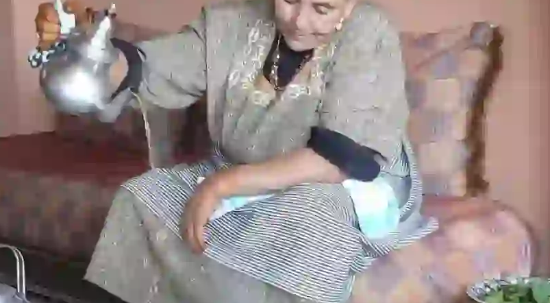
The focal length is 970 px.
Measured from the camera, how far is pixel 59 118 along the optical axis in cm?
359

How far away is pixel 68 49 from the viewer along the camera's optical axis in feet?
5.96

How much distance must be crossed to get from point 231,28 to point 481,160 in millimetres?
799

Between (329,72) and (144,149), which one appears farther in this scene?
(144,149)

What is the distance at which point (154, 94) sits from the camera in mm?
2001

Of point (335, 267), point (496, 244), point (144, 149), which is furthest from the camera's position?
point (144, 149)

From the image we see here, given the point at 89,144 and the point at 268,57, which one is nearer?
the point at 268,57

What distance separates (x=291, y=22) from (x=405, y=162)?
1.28 ft

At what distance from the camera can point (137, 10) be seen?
3.56 m

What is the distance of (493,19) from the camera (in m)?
2.42

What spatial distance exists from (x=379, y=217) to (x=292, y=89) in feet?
0.96

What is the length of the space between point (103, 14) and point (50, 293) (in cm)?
130

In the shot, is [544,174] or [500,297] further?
[544,174]

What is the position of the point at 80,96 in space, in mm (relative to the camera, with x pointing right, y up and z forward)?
(-365, 104, 1820)

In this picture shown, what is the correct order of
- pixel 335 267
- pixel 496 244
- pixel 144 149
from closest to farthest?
1. pixel 335 267
2. pixel 496 244
3. pixel 144 149

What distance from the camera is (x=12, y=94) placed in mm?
3934

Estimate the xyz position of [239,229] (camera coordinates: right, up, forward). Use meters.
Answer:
(-0.06, -0.14, 1.71)

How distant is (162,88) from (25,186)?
1119 millimetres

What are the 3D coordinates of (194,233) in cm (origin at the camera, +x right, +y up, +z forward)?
(-14, -15, 174)

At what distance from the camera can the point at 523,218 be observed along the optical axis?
2377mm

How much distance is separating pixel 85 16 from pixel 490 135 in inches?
42.4

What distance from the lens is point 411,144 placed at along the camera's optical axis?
7.72 feet

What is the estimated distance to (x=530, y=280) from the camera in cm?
192
